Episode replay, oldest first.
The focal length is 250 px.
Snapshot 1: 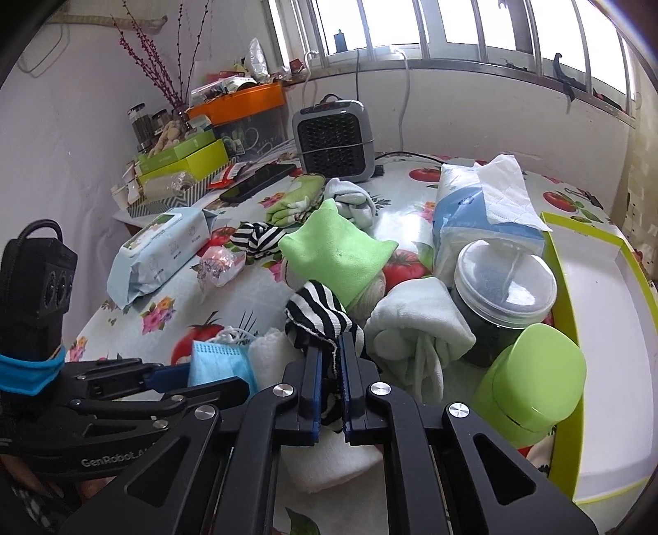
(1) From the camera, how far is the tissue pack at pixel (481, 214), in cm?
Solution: 15.0 cm
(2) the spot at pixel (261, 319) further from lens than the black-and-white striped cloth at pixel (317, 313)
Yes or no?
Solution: yes
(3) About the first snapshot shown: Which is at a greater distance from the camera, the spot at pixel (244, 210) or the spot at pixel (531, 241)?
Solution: the spot at pixel (244, 210)
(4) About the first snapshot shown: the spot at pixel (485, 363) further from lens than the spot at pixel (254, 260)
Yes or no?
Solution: no
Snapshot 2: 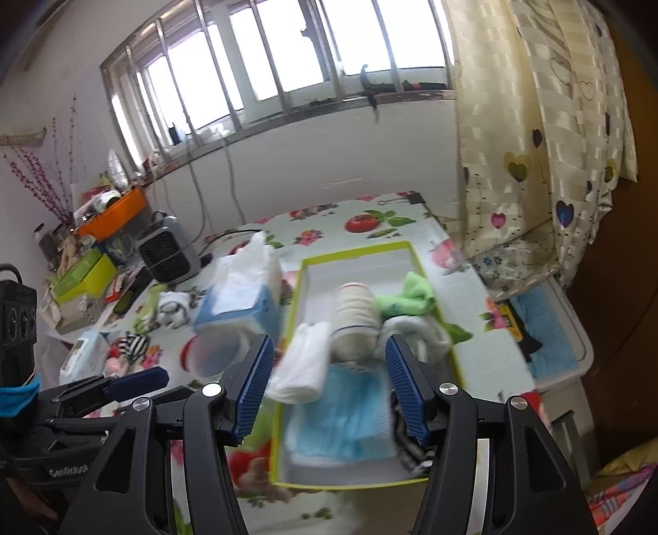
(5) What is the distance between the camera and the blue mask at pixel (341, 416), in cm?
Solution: 18.5 cm
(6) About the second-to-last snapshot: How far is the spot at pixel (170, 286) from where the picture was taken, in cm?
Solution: 27.3 cm
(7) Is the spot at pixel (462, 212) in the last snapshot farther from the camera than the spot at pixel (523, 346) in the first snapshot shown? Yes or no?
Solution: yes
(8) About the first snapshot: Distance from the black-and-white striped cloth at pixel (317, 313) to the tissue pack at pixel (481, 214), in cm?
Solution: 13.1 cm
